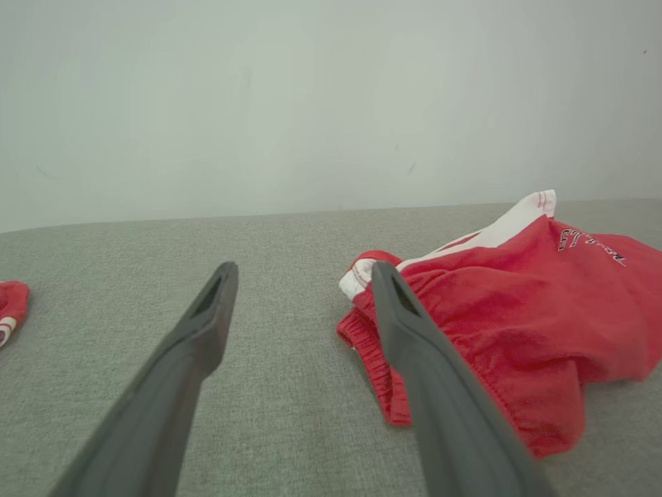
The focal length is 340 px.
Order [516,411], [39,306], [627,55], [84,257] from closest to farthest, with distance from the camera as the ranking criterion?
1. [516,411]
2. [39,306]
3. [84,257]
4. [627,55]

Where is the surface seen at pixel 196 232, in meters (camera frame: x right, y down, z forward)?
(-0.134, -0.016, 0.323)

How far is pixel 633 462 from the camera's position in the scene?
0.532 ft

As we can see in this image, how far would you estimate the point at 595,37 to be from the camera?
0.514m

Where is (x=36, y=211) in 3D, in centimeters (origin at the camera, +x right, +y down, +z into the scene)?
(-43.9, -5.5, 45.1)

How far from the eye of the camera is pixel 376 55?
458 mm

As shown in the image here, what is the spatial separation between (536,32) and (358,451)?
0.597 meters

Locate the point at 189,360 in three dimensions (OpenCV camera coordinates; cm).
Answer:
(-3.0, 2.4, 7.0)

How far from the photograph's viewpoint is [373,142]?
0.520m

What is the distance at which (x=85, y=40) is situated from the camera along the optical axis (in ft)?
1.215

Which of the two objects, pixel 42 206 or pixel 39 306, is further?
pixel 42 206

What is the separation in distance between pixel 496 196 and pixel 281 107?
0.408 m

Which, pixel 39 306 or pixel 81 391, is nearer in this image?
pixel 81 391

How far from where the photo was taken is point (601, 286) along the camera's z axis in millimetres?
202

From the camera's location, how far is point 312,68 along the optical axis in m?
0.448

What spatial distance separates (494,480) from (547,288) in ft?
0.500

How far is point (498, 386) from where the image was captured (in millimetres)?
151

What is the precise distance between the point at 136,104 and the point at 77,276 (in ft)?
0.918

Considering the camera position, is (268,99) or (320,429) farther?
(268,99)

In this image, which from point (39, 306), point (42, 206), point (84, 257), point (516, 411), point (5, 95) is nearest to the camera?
point (516, 411)

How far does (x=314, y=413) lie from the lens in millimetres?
167

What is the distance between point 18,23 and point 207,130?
24.9cm

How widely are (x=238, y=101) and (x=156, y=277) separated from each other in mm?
298
